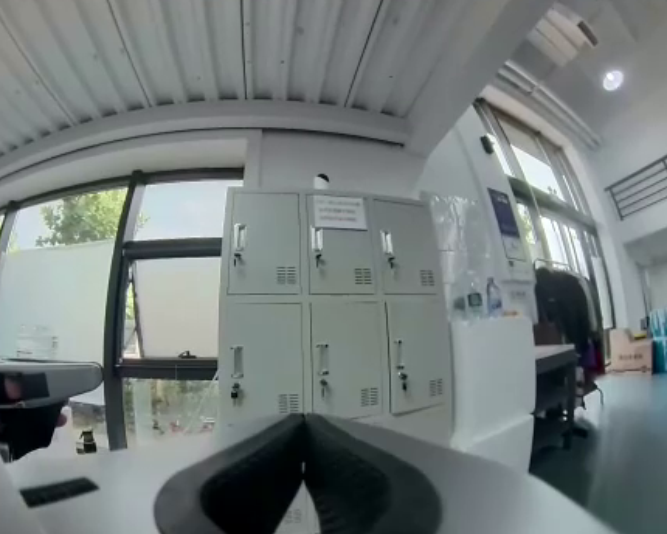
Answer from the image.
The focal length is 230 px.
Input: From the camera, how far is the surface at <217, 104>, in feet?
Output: 5 ft
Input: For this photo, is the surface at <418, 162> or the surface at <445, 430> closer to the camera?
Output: the surface at <445, 430>
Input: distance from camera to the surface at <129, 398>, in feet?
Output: 4 ft
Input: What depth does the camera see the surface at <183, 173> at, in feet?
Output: 5 ft
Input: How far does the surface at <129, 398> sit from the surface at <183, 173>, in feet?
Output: 6 ft
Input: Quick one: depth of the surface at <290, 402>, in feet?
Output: 2 ft
